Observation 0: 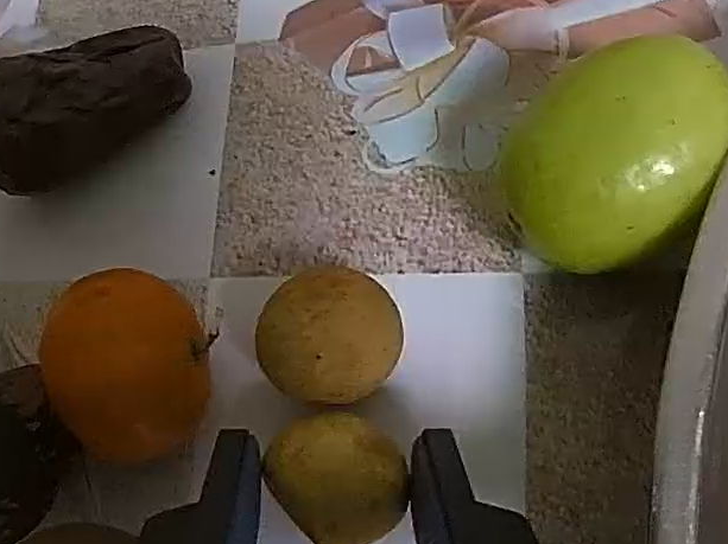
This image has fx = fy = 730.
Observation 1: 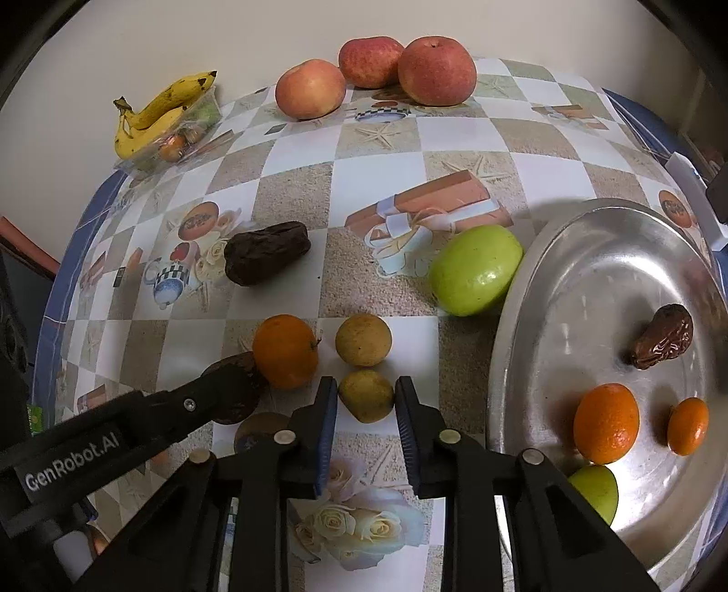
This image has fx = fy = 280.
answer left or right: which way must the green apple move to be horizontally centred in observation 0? left
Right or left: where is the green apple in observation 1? right
